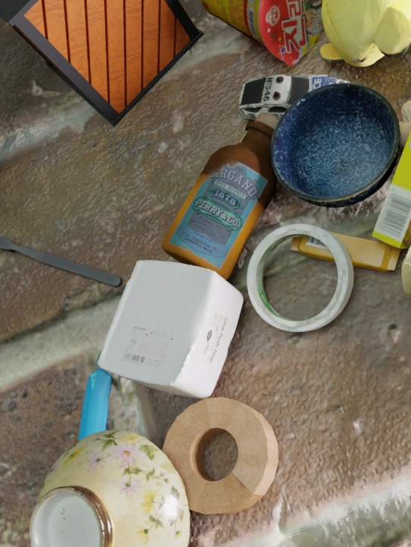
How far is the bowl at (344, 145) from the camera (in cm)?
62.3
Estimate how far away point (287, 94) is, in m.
0.650
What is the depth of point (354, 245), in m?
0.604
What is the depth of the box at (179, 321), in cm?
62.5
